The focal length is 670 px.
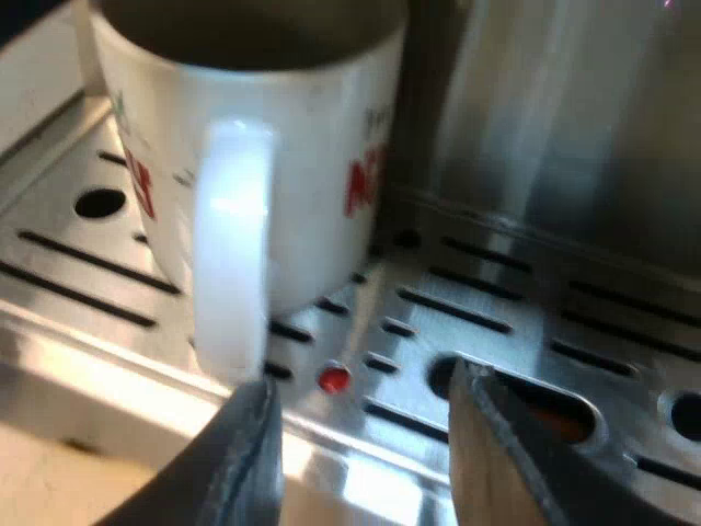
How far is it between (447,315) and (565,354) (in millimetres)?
44

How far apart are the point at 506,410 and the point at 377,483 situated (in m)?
0.084

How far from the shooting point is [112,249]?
0.811ft

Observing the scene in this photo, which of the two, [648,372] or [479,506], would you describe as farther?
[648,372]

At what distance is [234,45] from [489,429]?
0.577 feet

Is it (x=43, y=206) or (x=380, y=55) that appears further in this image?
(x=43, y=206)

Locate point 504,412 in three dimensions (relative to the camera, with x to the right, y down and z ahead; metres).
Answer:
(0.027, 0.026, 0.128)

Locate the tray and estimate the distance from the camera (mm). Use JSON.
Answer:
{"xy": [492, 317], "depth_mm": 244}

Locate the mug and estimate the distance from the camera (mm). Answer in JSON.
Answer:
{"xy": [317, 141], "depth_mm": 186}

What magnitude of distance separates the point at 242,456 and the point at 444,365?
0.142 meters

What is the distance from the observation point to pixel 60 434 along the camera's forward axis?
22.2 centimetres

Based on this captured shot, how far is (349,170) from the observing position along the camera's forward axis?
0.667 feet

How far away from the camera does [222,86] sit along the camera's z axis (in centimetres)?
16.7

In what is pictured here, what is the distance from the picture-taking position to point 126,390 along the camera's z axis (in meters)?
0.212

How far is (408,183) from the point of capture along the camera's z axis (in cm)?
28.6

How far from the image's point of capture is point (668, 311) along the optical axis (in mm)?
251

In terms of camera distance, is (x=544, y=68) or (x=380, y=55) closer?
(x=380, y=55)

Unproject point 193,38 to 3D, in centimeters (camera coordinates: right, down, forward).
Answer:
(-5.9, -8.4, 23.9)

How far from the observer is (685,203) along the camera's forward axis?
0.820 feet
